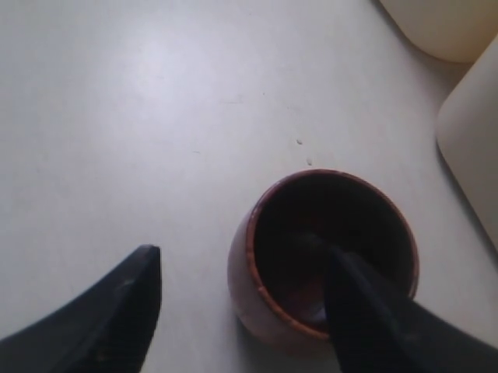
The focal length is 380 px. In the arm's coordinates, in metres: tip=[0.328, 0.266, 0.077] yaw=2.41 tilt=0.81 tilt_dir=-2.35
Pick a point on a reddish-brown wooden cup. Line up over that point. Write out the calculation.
Reddish-brown wooden cup: pixel (268, 308)
Going straight down, the gripper lands at: (240, 286)
Gap right in the image ~ 0.009 m
Gap up in the image ~ -0.008 m
Image right, in the arm's axes = (cos(yaw), sin(yaw)) = (cos(2.41), sin(2.41)) = (-0.744, 0.668)
Image up, in the arm's axes = (-sin(yaw), cos(yaw)) = (-0.668, -0.744)
Move = gap right * image right + gap up * image up = 0.009 * (-0.744, 0.668) + (-0.008) * (-0.668, -0.744) = (-0.001, 0.012) m
New position = tip + move = (0.328, 0.266) + (-0.001, 0.012) = (0.327, 0.278) m
Distance to move = sqrt((-0.001)**2 + 0.012**2) = 0.012 m
Lined up to begin with (within 0.02 m)? 0.012 < 0.02, so yes
